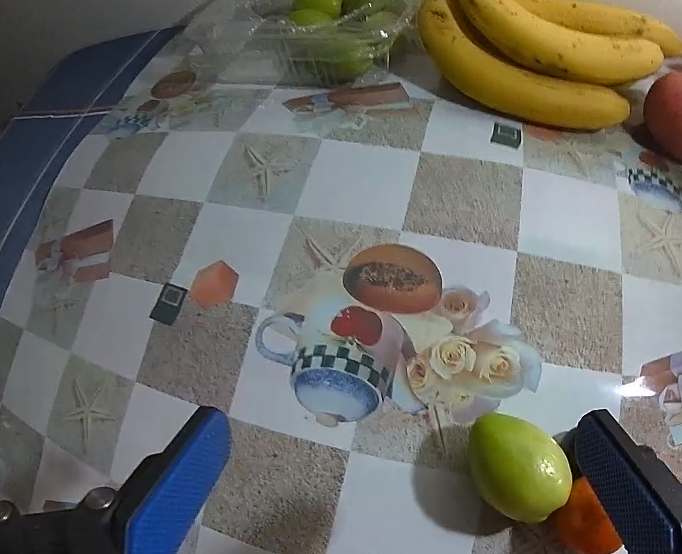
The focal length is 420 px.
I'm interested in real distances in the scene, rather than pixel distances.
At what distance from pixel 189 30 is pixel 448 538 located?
40.4cm

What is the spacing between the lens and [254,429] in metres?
0.199

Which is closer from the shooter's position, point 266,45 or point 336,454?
point 336,454

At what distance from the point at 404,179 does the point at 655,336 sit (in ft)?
0.578

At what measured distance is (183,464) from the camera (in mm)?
87

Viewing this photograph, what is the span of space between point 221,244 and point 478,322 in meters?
0.158

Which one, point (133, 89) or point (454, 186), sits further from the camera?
point (133, 89)

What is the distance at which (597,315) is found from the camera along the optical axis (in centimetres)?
19.3

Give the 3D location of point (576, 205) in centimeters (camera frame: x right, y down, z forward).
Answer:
(14.2, -4.5, 22.2)

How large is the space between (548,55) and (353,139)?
0.473ft

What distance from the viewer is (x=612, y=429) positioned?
8.4 centimetres

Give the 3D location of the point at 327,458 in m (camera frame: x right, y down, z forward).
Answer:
(-0.008, 0.087, 0.187)

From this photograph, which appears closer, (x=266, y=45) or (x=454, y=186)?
(x=454, y=186)

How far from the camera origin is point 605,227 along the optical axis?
0.213 metres

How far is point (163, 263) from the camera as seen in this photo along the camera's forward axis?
25.2cm

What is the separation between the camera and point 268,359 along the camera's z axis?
0.700 feet

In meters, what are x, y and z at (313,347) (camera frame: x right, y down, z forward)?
(-0.015, 0.036, 0.212)

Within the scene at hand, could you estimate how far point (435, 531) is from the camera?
0.532ft

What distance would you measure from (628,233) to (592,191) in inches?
1.43

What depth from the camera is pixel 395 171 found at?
0.828 ft

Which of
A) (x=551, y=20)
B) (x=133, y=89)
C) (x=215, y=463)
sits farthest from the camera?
(x=133, y=89)

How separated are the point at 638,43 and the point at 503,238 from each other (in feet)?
0.601

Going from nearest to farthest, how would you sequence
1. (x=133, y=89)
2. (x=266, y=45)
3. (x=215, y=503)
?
(x=215, y=503), (x=266, y=45), (x=133, y=89)
